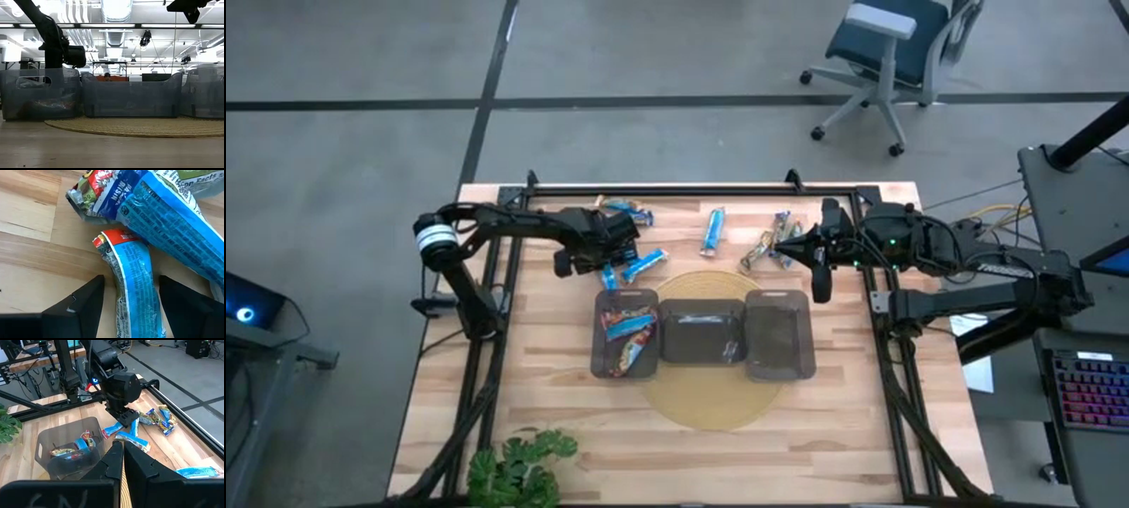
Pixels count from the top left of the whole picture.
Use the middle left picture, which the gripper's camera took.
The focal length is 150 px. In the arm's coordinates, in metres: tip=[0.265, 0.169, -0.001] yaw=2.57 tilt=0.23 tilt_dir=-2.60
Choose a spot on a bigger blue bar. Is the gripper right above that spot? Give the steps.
Bigger blue bar: pixel (186, 231)
Spot straight below the gripper: (132, 281)
Gap right in the image ≈ 0.017 m
Gap up in the image ≈ 0.036 m
Image right, in the arm's axes = (cos(yaw), sin(yaw)) = (cos(2.57), sin(2.57)) = (-0.841, 0.541)
Image up, in the arm's axes = (-sin(yaw), cos(yaw)) = (-0.541, -0.841)
Move = gap right × image right + gap up × image up = 0.017 × (-0.841, 0.541) + 0.036 × (-0.541, -0.841) = (-0.034, -0.021) m
New position = tip + move = (0.265, 0.169) + (-0.034, -0.021) = (0.231, 0.148) m
Distance to move = √((-0.034)² + (-0.021)²) = 0.040 m
Lined up (within 0.02 m)? 0.040 ≥ 0.02, so no
